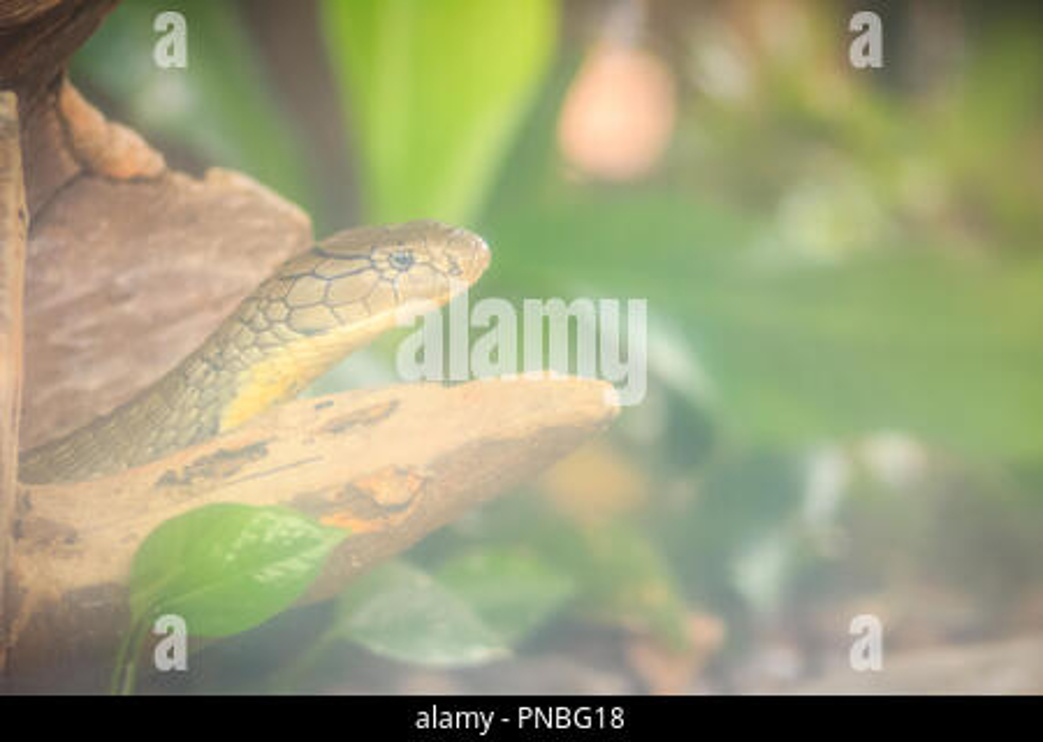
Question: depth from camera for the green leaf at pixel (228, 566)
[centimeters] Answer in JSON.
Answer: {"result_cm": 40.8}

